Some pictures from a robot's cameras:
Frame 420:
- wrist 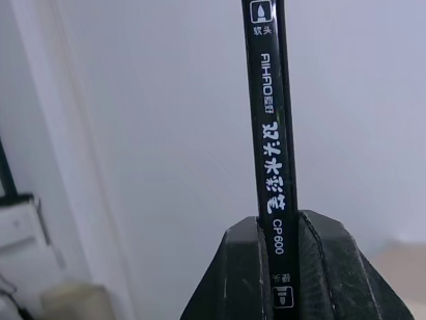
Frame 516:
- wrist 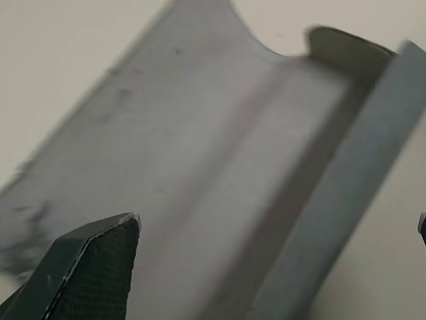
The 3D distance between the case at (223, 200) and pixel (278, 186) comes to 26 millimetres.
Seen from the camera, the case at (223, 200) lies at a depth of 189 millimetres.
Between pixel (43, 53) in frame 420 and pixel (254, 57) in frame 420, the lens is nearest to pixel (254, 57) in frame 420.
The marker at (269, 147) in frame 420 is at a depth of 92 millimetres.
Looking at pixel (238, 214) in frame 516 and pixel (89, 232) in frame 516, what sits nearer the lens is pixel (89, 232) in frame 516.
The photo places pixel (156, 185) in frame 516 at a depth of 201 millimetres.
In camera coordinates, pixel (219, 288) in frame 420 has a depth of 69 millimetres.
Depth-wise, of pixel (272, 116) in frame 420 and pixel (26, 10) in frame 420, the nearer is pixel (272, 116) in frame 420.
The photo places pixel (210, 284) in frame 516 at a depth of 168 millimetres.
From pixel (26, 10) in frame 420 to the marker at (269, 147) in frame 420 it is 1227 millimetres.
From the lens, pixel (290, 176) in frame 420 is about 92 millimetres away.
